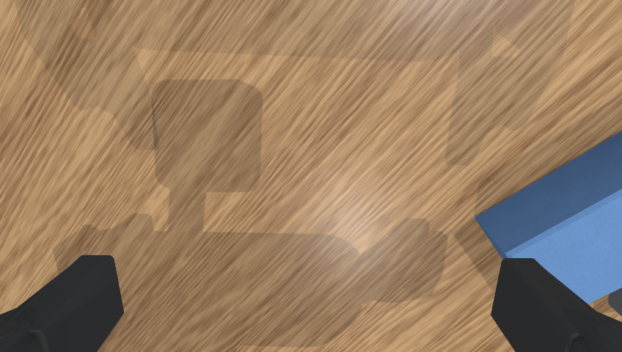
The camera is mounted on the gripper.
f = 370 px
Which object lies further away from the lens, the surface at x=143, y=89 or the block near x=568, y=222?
The more distant is the surface at x=143, y=89.
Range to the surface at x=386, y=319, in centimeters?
Around 18.1 centimeters.
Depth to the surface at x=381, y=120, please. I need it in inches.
It's roughly 5.9 inches from the lens.
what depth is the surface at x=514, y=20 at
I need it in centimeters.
13.6 centimeters from the camera.
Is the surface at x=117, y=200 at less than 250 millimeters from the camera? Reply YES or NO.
YES
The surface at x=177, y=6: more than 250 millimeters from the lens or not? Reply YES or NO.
NO
